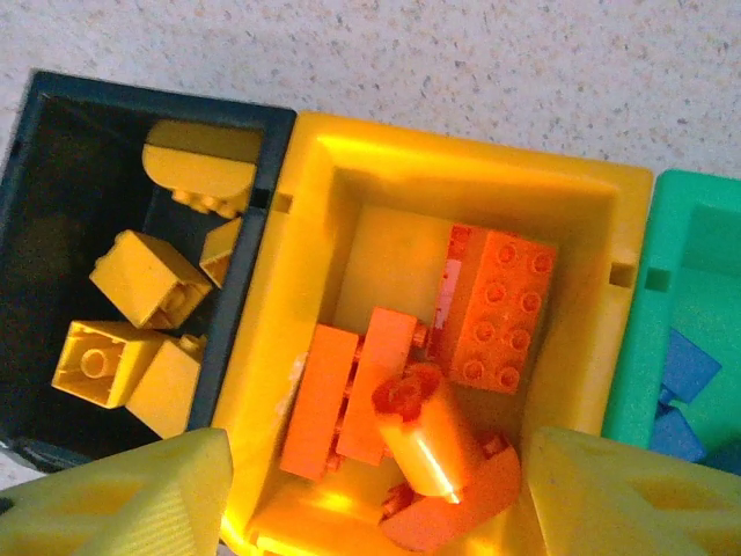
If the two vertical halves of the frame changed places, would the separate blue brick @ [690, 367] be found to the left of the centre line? yes
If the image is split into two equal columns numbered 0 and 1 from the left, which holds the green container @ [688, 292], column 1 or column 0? column 1
